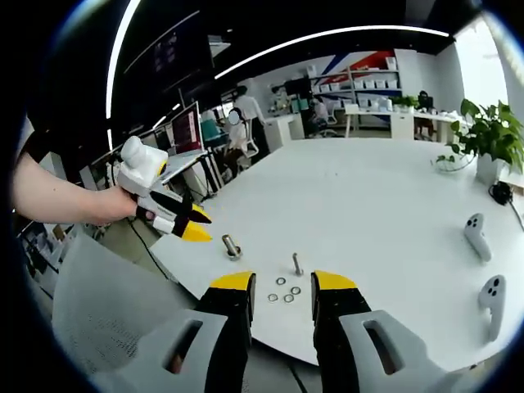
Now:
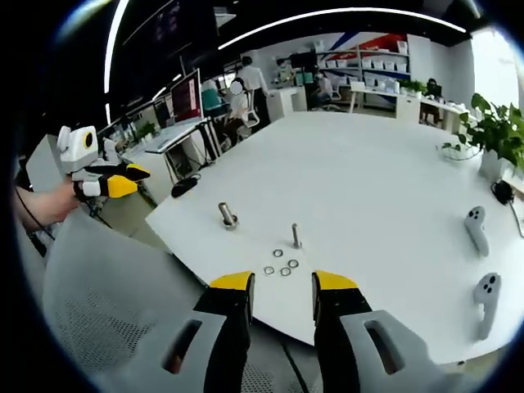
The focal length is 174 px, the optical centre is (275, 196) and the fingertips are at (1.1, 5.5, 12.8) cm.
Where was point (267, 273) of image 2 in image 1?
[271, 300]
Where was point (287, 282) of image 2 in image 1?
[291, 307]
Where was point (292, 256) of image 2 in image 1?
[295, 283]
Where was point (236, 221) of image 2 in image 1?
[239, 252]
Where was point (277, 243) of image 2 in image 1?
[279, 272]
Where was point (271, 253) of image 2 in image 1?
[274, 281]
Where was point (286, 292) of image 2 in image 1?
[290, 318]
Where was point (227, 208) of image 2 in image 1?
[230, 240]
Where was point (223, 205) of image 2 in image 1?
[226, 237]
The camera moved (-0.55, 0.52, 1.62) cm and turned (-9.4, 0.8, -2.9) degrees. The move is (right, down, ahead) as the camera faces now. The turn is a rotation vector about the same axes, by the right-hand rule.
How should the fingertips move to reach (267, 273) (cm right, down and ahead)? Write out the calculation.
In image 1: (271, 300)
Lens distortion: too large to triangulate
Depth by eye ≈ 27.8 cm
Right of the camera ≈ -1.4 cm
Down from the camera ≈ 13.3 cm
From the fingertips = (right, down, depth) − fingertips = (-1.4, 13.3, 27.8) − (1.1, 5.5, 12.8) = (-2.5, 7.8, 15.0) cm
Would the fingertips close on that exact spot? no
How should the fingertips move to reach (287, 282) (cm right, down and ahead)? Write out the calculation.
In image 1: (291, 307)
Lens distortion: too large to triangulate
Depth by eye ≈ 25.9 cm
Right of the camera ≈ 1.9 cm
Down from the camera ≈ 14.0 cm
From the fingertips = (right, down, depth) − fingertips = (1.9, 14.0, 25.9) − (1.1, 5.5, 12.8) = (0.8, 8.5, 13.1) cm
Would the fingertips close on that exact spot? no
